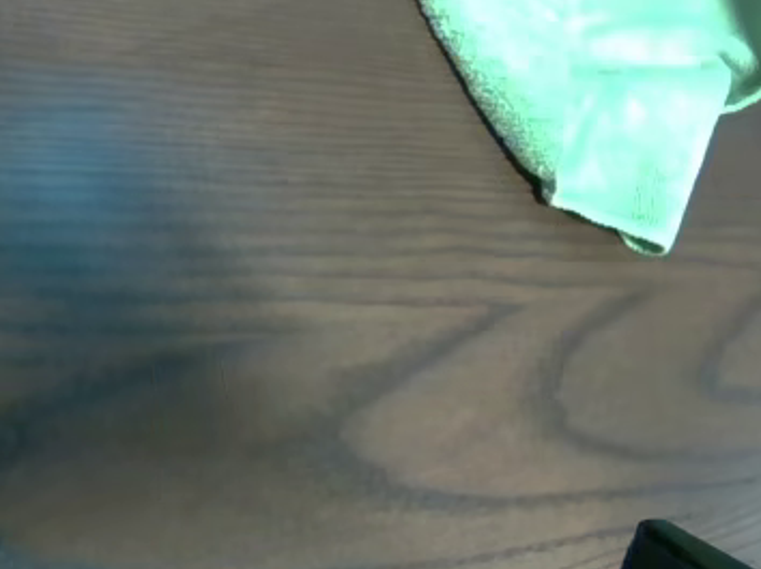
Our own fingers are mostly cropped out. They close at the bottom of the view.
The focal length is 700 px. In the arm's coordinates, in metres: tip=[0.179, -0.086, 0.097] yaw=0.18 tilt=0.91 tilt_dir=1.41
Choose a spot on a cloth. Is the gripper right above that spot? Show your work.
Cloth: at (615, 22)
Spot straight below the gripper: (125, 566)
Offset right in the picture ≈ 0.195 m
Offset up in the picture ≈ 0.239 m
Picture right, in the arm's axes = (cos(yaw), sin(yaw)) = (cos(0.18), sin(0.18)) = (0.984, 0.179)
Picture up, in the arm's axes = (-sin(yaw), cos(yaw)) = (-0.179, 0.984)
Move = offset right × picture right + offset up × picture up = 0.195 × (0.984, 0.179) + 0.239 × (-0.179, 0.984) = (0.149, 0.270) m
Target = tip + move = (0.179, -0.086) + (0.149, 0.270) = (0.328, 0.184) m
Distance to move = √(0.149² + 0.270²) = 0.308 m
Lined up (within 0.02 m)? 0.308 ≥ 0.02, so no
